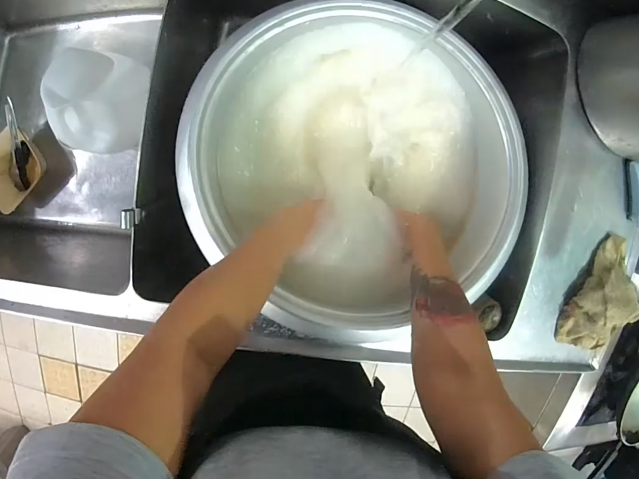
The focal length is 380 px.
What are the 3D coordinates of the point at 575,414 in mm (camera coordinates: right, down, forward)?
(551, 345, 598)

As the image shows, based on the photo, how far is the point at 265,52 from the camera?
1.510 ft

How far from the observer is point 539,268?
468 mm

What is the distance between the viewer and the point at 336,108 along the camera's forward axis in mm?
520

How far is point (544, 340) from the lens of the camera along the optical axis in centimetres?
50.4

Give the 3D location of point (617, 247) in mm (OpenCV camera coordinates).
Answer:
(470, -7, 458)

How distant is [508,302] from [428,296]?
0.194 m

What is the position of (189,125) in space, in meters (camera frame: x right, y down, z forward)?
(-0.144, -0.133, 0.397)

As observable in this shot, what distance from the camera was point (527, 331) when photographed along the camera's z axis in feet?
1.644

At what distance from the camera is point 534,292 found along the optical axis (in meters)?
0.475

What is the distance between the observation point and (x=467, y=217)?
55.4 cm

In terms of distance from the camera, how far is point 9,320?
120.4 centimetres

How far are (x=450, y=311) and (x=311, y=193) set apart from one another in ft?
0.878

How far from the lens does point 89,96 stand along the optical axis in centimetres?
44.1
